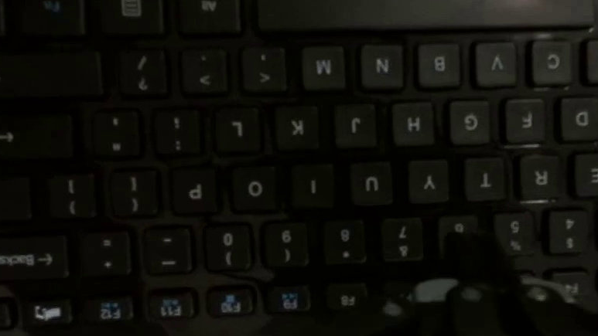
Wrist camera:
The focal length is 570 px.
1. What's the distance from my viewpoint to the keyboard seen at (331,118)?
[A] 96.2 cm
[B] 55.6 cm
[C] 18.5 cm
[D] 32.1 cm
C
2. The spot at pixel (444,193) to the keyboard seen at (331,118), how far?
[A] 1.1 cm
[B] 2.2 cm
[C] 4.4 cm
C
3. How far would I have to move to get from the spot at pixel (215,248) to the spot at pixel (206,323) in a straight line?
2.6 cm
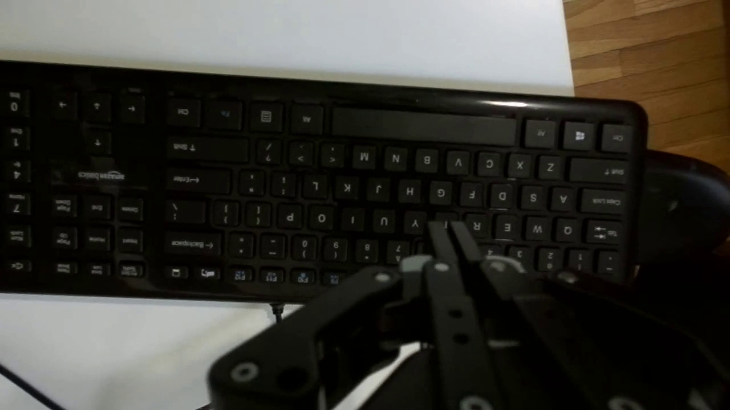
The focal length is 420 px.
4. What's the distance from my viewpoint to the spot at pixel (499,163)?
[A] 75.1 cm
[B] 14.6 cm
[C] 43.5 cm
[D] 25.2 cm
D
5. The spot at pixel (253,82) to the black keyboard seen at (365,170), how far?
[A] 53.6 cm
[B] 8.4 cm
[C] 28.9 cm
[D] 15.6 cm
B
6. How far would I have to move to get from the spot at pixel (499,163) to the spot at pixel (104,89) in a straight line?
[A] 23.6 cm
[B] 16.4 cm
A
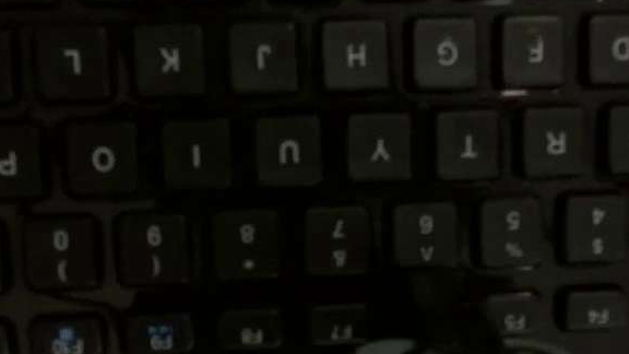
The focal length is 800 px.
7. What's the distance from my viewpoint to the black computer keyboard seen at (277,105)?
[A] 6.0 cm
[B] 8.4 cm
[C] 16.6 cm
[D] 11.8 cm
C
8. The black computer keyboard seen at (277,105) to the spot at pixel (357,34), how far?
[A] 3.7 cm
[B] 11.2 cm
[C] 6.5 cm
[D] 2.1 cm
D
9. How far would I have to move to get from the spot at pixel (67,321) to the spot at pixel (0,229) in a straight line?
2.3 cm
